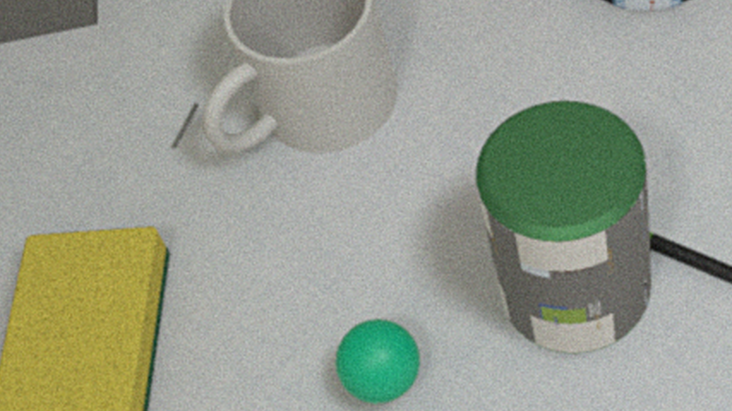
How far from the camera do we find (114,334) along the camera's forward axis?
0.69 m

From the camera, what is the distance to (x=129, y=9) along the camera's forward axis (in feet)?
2.79

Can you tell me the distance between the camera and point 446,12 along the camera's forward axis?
2.638 feet

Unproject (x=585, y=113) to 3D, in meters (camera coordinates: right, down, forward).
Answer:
(0.096, -0.040, 0.610)

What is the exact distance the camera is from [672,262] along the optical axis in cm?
68.6

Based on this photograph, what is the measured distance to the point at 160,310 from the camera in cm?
72.3

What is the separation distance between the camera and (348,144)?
761 mm

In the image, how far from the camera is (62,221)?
771 millimetres

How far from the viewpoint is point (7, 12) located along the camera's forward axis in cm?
85.3

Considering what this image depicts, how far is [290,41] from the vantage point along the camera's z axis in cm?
79.2
